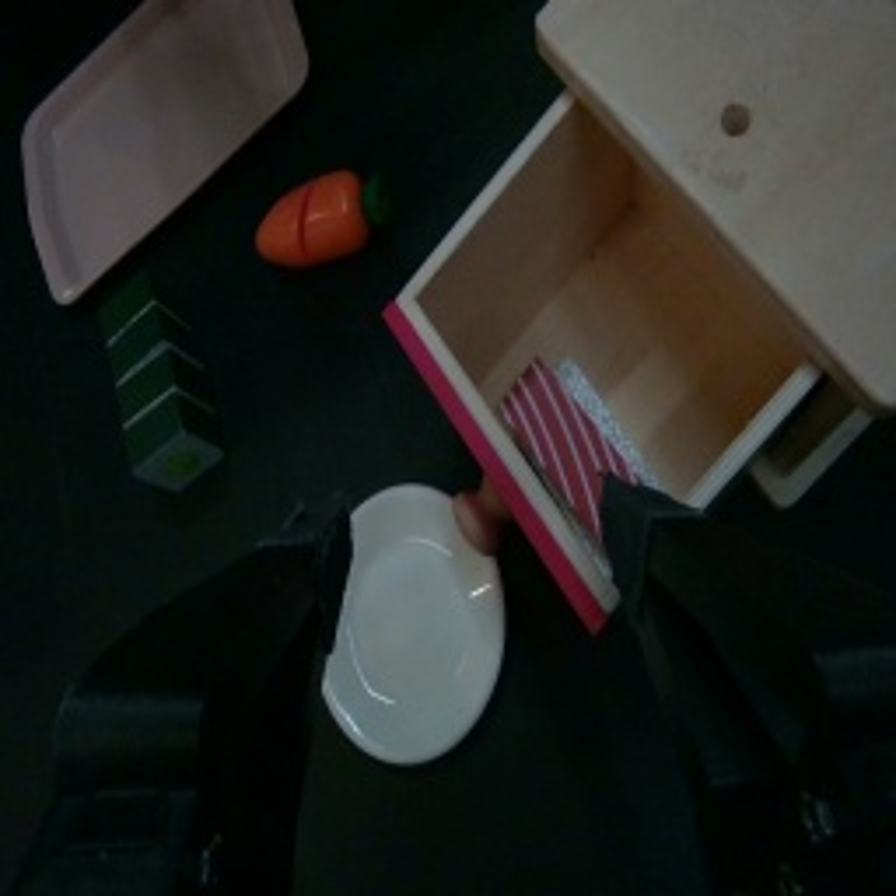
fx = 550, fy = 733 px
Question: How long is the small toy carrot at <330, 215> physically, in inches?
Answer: About 3.2in

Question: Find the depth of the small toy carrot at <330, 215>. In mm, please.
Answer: About 309mm

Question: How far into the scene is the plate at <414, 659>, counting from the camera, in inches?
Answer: About 10.5in

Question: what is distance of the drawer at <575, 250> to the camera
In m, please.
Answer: About 0.266m

